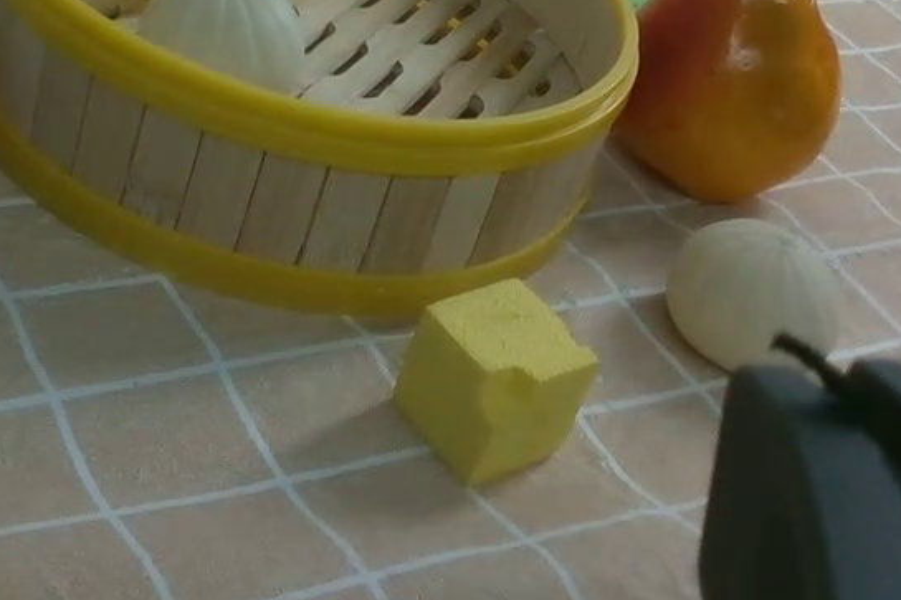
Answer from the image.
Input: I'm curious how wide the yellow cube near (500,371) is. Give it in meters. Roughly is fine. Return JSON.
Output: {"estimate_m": 0.05}
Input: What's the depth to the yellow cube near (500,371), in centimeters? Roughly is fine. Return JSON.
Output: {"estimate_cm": 38}
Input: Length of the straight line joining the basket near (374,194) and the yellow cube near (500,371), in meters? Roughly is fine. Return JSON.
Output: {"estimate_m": 0.06}
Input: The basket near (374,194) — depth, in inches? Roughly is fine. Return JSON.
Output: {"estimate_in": 16}
